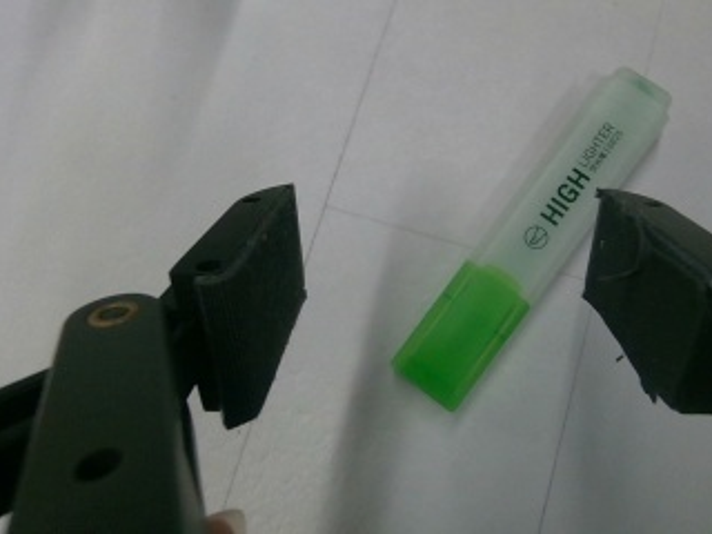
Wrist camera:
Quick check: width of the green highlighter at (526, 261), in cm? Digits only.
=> 2.2
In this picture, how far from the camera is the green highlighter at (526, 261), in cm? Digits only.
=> 14.2
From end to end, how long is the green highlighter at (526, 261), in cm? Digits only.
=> 11.6
